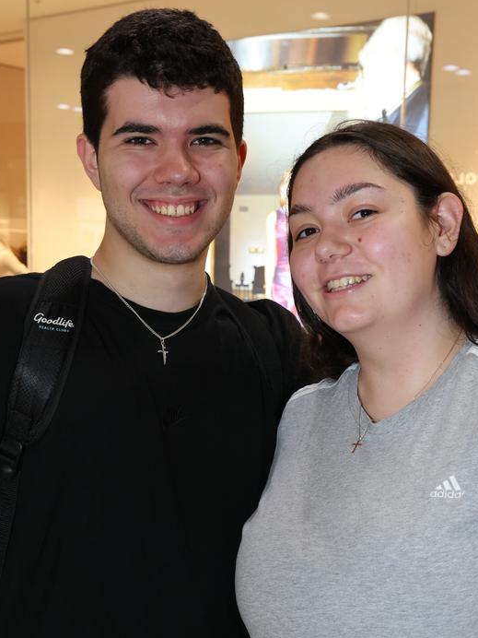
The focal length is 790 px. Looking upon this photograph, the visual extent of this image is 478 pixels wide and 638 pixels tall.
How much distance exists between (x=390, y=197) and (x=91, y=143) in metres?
0.80

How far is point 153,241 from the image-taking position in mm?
1820

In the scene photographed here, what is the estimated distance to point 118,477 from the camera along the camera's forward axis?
5.37 feet

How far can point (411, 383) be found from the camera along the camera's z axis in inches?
61.4

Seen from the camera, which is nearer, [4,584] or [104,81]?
[4,584]

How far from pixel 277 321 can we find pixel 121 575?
2.71 feet

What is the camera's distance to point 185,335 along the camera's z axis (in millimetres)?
1844

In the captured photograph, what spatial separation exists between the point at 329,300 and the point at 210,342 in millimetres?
378

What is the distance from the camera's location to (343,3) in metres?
4.84

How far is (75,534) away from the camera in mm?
1606

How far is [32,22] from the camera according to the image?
6.39m

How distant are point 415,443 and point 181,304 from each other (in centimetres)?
69

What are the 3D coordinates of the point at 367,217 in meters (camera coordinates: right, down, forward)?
(0.26, -0.20, 1.59)

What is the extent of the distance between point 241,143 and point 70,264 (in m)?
0.58

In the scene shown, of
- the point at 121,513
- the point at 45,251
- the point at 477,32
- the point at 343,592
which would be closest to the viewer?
the point at 343,592

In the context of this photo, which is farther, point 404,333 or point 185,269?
point 185,269

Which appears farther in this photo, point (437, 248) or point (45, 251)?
point (45, 251)

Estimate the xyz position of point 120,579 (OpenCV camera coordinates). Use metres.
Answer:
(-0.24, 0.53, 1.60)

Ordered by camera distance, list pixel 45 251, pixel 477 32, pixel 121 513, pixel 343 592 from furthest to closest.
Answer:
pixel 45 251, pixel 477 32, pixel 121 513, pixel 343 592

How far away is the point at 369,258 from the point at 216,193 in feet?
1.67

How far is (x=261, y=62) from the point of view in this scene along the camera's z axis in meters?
5.29

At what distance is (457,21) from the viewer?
436 centimetres

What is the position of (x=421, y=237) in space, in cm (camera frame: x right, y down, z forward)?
(36, -16, 158)
